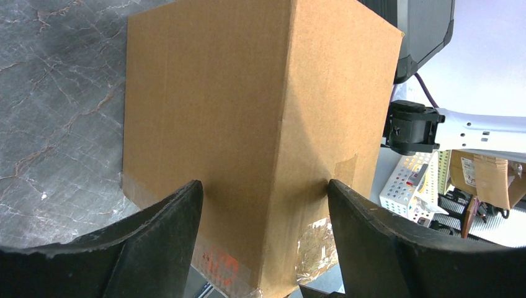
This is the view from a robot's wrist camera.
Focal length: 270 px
* **fingertips to the box located at (260,77) (centimetres):** 6
